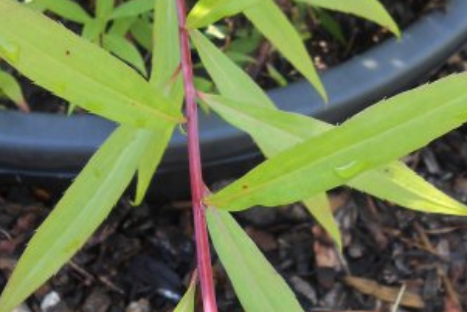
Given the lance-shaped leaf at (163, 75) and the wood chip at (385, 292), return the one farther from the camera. wood chip
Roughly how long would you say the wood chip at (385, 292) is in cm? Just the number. 4.4
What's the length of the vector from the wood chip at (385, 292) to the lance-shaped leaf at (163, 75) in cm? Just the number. 24.9
